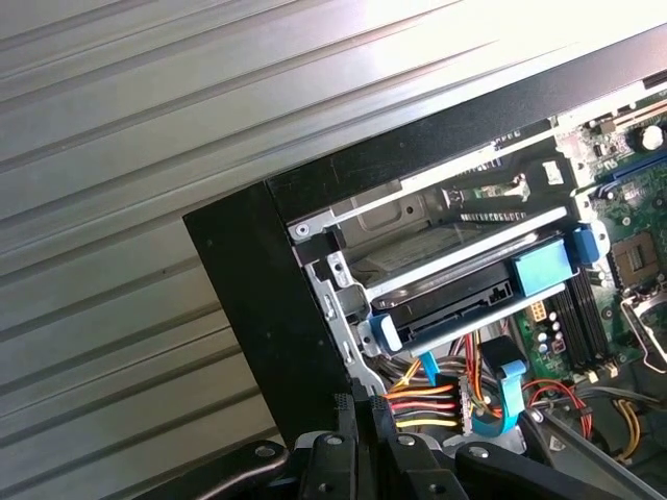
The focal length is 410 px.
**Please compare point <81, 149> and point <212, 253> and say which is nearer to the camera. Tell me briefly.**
The nearer one is point <212, 253>.

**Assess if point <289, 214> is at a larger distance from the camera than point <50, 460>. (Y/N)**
N

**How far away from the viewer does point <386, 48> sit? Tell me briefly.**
It's about 34 cm away.

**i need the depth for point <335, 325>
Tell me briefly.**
Around 18 cm.

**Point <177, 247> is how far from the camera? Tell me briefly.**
Close to 34 cm.

